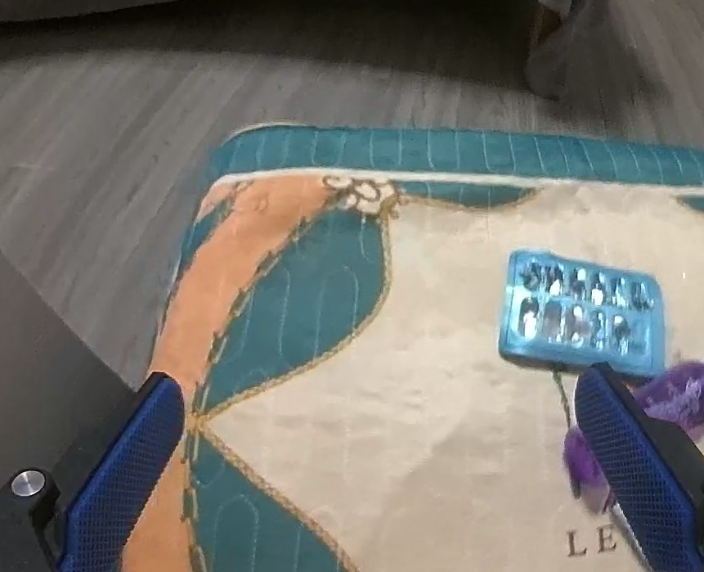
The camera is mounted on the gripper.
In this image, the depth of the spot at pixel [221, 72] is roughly 31.2 in.
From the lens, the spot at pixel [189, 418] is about 9.3 in away.
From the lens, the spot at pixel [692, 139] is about 26.5 in away.
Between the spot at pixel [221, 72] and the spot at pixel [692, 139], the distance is 32.2 in.
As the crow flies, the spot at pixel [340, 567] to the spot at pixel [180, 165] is 23.8 in.
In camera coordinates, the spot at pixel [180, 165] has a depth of 26.5 in.
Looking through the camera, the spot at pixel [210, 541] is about 8.0 in away.
